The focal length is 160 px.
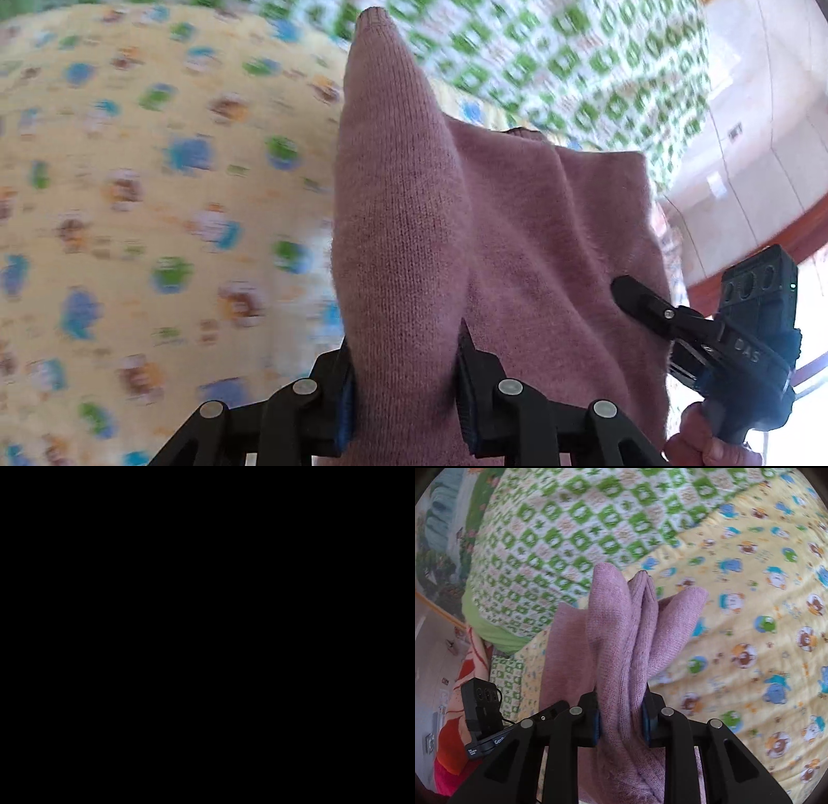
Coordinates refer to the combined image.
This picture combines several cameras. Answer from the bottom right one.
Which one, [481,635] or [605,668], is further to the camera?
[481,635]

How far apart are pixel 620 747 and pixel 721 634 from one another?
0.167m

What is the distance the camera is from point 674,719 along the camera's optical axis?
0.070 meters

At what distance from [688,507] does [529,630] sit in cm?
62.6

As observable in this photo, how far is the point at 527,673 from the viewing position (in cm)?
57.6

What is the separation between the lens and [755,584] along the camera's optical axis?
14.5 centimetres

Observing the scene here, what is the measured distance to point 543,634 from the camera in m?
0.539

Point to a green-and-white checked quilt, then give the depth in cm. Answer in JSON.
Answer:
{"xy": [568, 529], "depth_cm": 26.8}

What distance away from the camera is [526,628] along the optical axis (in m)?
0.549

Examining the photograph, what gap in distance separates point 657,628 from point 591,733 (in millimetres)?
85

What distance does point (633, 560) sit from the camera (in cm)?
33.2

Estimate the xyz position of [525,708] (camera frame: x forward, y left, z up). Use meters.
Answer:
(0.538, 0.393, -0.296)

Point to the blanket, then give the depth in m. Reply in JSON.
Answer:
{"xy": [754, 622], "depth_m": 0.146}

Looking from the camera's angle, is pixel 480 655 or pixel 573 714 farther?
pixel 480 655

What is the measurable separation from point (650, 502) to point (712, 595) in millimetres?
198

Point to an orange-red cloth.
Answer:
[462,675]

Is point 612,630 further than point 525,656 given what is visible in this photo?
No

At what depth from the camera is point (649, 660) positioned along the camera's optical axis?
11.0cm

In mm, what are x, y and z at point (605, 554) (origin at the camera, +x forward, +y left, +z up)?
(322, 34, 176)

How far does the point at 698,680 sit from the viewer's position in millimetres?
171
